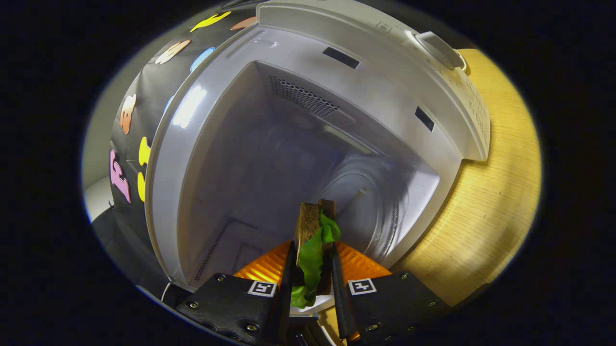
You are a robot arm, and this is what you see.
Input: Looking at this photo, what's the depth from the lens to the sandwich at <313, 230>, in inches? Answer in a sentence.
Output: The sandwich at <313, 230> appears at a camera distance of 4.6 in.
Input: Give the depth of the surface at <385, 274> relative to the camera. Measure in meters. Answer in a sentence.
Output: Looking through the camera, the surface at <385, 274> is about 0.072 m away.
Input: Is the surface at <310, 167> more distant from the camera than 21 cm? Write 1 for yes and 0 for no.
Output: 1
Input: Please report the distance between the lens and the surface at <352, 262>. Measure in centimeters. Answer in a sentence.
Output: The surface at <352, 262> has a depth from the camera of 9.1 cm.
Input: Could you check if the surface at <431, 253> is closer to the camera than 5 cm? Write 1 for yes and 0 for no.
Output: 0
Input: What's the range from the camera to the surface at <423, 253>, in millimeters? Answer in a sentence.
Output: Looking through the camera, the surface at <423, 253> is about 113 mm away.
